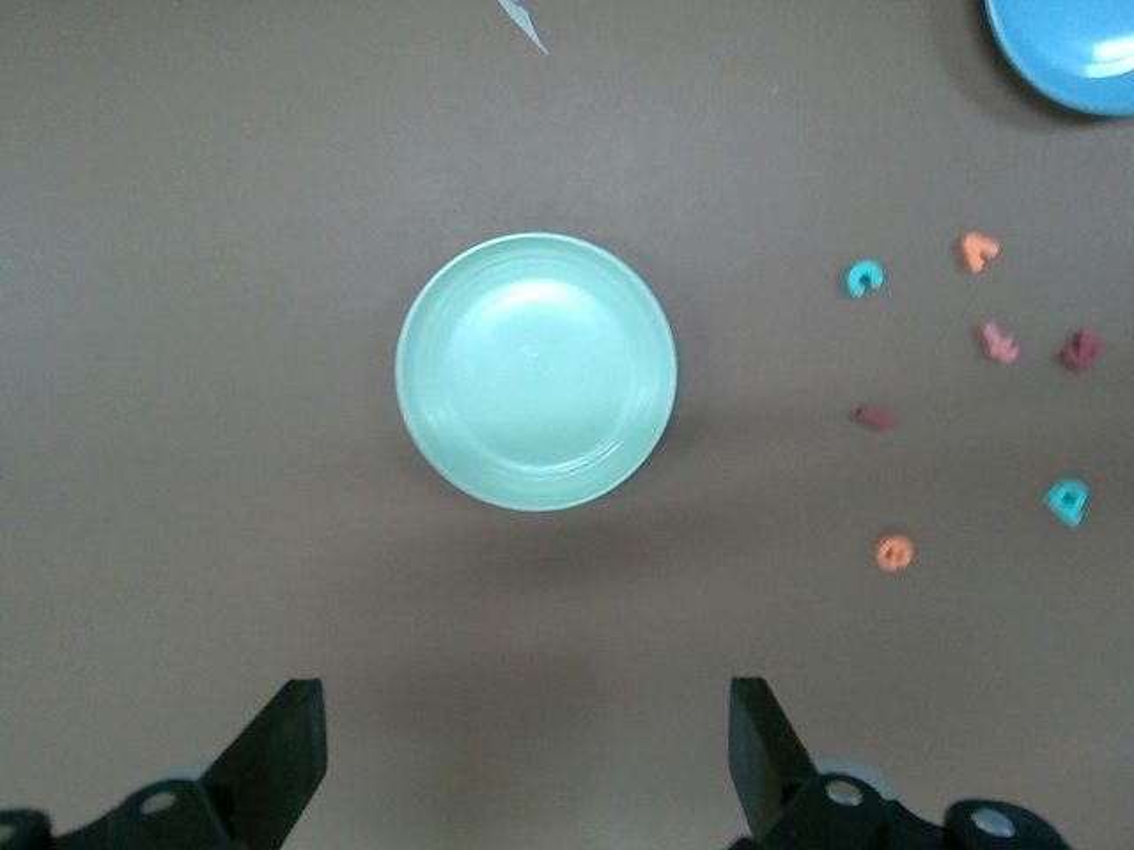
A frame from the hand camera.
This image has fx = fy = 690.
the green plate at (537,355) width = 197 mm
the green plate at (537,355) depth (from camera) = 504 mm
